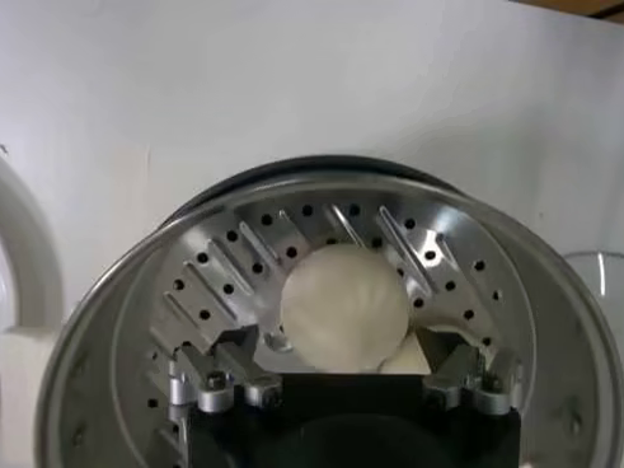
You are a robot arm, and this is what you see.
Tell me the distance between point 55,265 and point 104,87. (in centimetres) Leave out the unit.
17
Tell me the distance between point 268,324 and point 371,69. (in centimetres) Leave out the unit.
25
Tell me the distance between point 51,244 and point 468,87. (in centimetres) Leave out the unit.
42
What's the range from the camera to point 371,69 (centimetres)? Leave out the unit.
38
What distance is point 104,87 from the camera at (centimetres)? Leave out the unit.
36
Tell me how far into the scene point 284,262 sits, measured from the camera. (in centimetres) Leave out the unit.
26
Which one's nearer, point 468,87 or point 268,324?
point 268,324
From this vantage point, how far off is point 55,265 (centimetres)? Leave out the unit.
39
